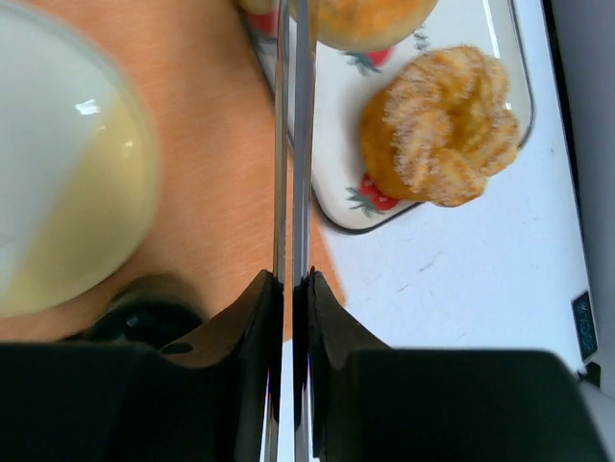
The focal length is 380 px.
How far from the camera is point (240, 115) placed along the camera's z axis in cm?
29.3

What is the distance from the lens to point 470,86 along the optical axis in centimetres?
28.6

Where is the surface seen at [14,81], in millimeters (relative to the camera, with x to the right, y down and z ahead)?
(-194, -103, 246)

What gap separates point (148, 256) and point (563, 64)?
49.3 cm

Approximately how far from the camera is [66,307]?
28.4 cm

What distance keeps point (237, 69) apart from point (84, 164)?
133 mm

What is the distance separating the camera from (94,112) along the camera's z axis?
26.4 cm

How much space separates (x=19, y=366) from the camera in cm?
3.3

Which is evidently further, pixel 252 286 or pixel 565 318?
pixel 565 318

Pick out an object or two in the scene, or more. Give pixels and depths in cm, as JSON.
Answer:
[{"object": "sugar-crusted twisted bun", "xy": [442, 125], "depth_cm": 30.5}]

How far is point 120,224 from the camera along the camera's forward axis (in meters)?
0.28

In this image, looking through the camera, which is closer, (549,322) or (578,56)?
(578,56)

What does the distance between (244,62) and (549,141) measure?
0.36 m

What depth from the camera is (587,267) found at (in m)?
0.51

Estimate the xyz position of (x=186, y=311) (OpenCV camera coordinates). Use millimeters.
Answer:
(-76, 47, 236)

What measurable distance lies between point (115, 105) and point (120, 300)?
139 millimetres

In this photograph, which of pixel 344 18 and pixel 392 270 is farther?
pixel 392 270

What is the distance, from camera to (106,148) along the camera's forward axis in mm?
271
